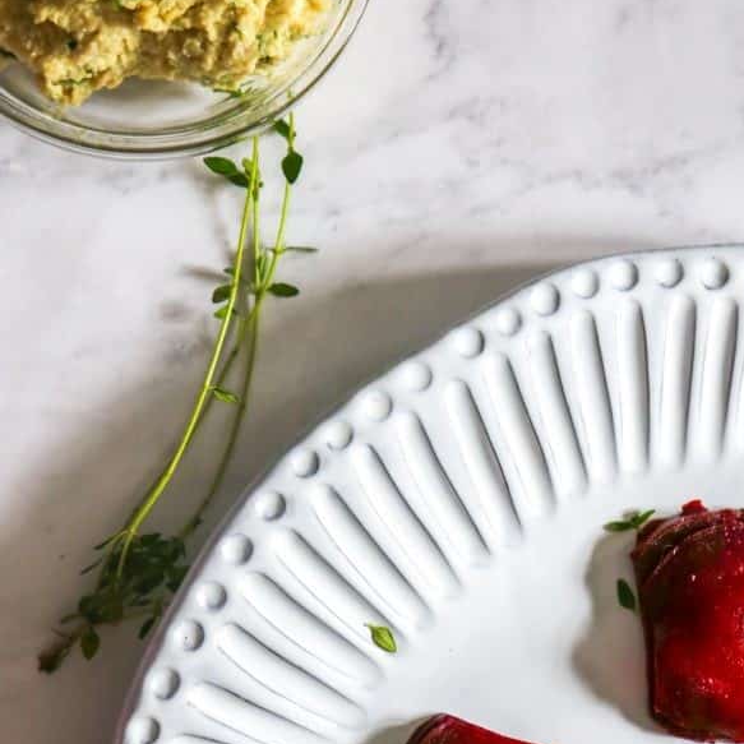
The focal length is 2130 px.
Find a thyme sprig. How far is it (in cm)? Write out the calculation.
Pixel: (223, 379)
Opposite edges: (91, 657), (290, 116)
Size in pixels = √((290 - 91)² + (657 - 116)²) = 576 px
True size ≈ 12.9 cm
Distance = focal length · true size / size in pixels = 2130 · 12.9 / 576 = 47.7 cm
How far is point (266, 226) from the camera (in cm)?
48.4
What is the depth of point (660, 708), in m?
0.474
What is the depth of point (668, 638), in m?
0.473
